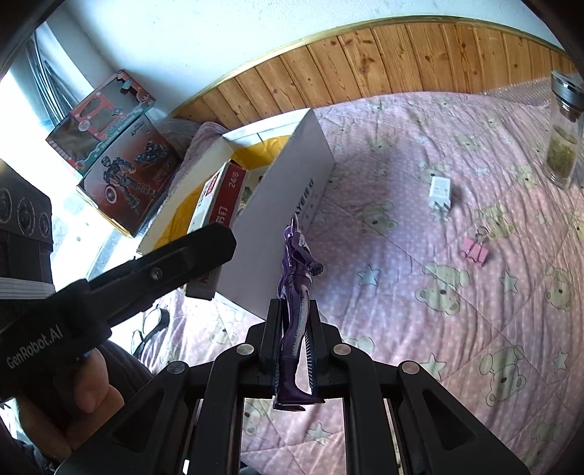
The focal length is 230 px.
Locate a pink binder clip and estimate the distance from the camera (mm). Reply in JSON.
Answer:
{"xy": [475, 248], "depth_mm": 197}

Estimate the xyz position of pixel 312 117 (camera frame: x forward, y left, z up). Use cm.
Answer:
(31.3, -3.3, 20.6)

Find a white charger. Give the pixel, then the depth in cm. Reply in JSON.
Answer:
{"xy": [441, 190], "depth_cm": 23.9}

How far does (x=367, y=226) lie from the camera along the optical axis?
0.940 feet

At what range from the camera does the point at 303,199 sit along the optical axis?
0.304 meters

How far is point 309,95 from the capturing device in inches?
22.42

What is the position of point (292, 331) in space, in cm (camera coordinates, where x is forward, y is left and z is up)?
(9.2, 0.0, -3.6)

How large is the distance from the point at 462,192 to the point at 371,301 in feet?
0.667

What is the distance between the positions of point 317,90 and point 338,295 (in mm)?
597

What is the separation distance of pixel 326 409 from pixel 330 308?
0.114 m

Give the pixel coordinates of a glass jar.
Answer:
[564,135]

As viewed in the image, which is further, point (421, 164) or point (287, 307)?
point (421, 164)

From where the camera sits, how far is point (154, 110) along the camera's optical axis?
0.777 metres

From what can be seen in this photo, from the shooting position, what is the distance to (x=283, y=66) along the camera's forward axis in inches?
19.65

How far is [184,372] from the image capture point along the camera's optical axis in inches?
2.49

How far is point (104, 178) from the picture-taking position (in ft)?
1.938

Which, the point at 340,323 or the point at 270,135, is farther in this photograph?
the point at 270,135

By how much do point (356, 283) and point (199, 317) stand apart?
24.9cm

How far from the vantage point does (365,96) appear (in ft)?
1.668

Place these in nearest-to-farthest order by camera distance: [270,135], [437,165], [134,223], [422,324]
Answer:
[422,324]
[437,165]
[270,135]
[134,223]
